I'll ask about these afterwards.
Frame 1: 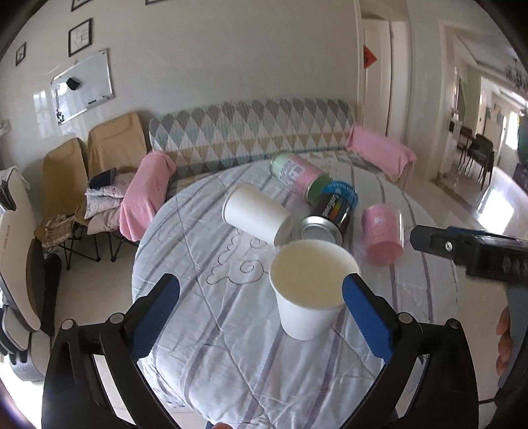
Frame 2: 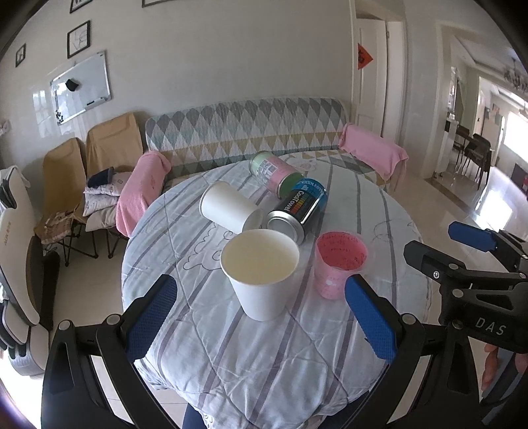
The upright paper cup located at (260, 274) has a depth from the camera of 6.5 in.
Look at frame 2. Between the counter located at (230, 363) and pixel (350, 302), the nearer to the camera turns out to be pixel (350, 302).
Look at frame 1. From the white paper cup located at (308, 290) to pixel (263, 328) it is 3.6 in.
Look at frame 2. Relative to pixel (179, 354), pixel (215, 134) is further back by 43.3 in.
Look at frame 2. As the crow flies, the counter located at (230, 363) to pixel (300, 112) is 61.8 in.
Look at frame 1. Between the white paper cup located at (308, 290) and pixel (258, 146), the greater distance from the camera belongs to pixel (258, 146).
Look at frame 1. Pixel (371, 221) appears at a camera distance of 9.8 in.
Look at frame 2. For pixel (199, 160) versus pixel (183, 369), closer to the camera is pixel (183, 369).
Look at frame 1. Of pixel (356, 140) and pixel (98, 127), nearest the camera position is pixel (98, 127).
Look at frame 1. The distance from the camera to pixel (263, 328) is 7.6 in.
